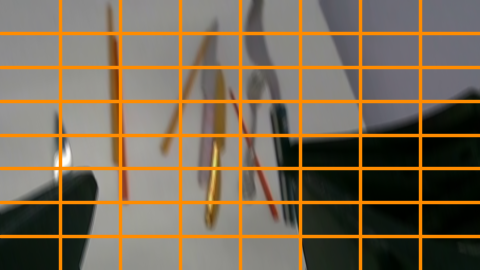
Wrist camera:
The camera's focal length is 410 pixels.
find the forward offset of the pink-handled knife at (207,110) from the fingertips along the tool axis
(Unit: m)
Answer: 0.279
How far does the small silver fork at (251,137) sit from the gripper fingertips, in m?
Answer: 0.425
